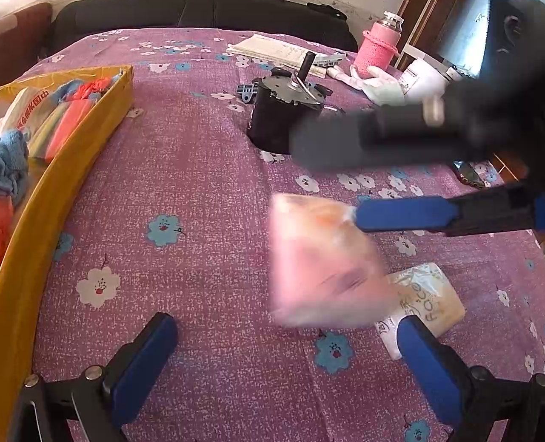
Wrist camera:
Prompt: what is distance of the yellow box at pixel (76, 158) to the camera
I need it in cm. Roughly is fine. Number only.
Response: 13

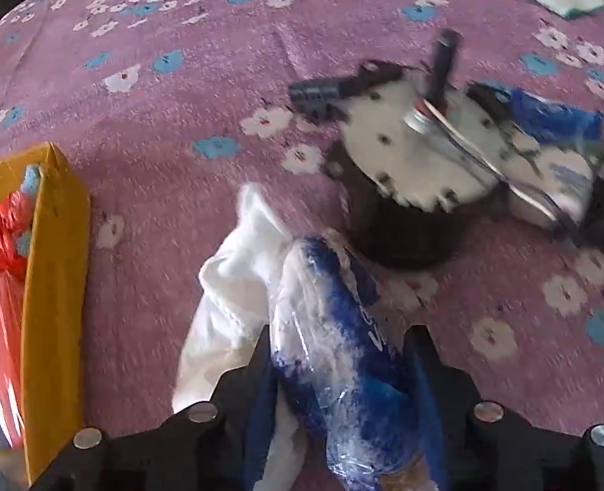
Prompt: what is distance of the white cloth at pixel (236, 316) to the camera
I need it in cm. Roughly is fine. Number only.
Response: 12

